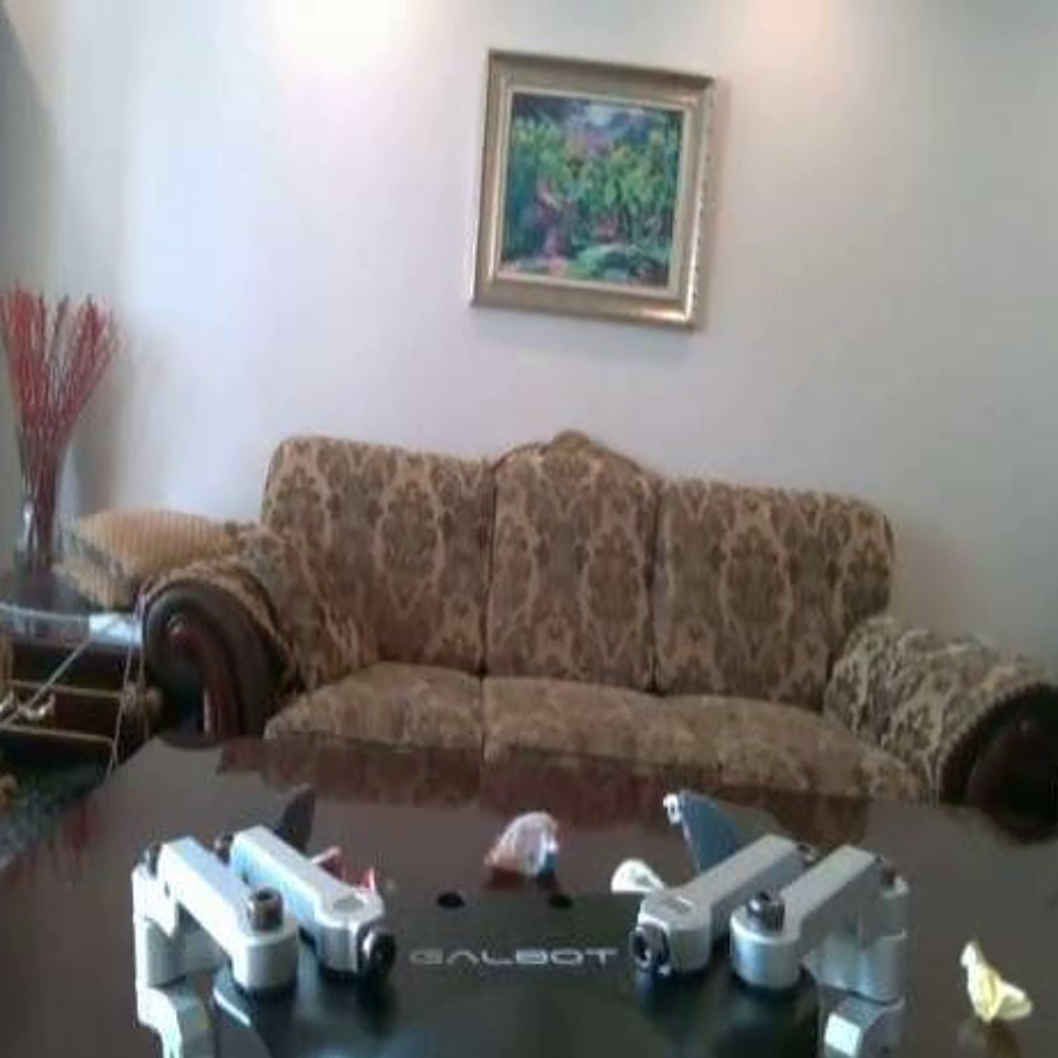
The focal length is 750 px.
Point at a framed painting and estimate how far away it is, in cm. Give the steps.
Location: (593, 187)
Endpoints: (482, 181), (704, 198)
Span in pixels = √((704 − 482)² + (198 − 181)²) = 223 px
Real span ≈ 78.8 cm
Distance from the camera = focal length × real span / span in pixels = 750 × 78.8 / 223 = 265.0 cm
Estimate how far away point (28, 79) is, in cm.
267.6
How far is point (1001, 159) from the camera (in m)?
2.622
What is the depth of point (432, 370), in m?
2.715
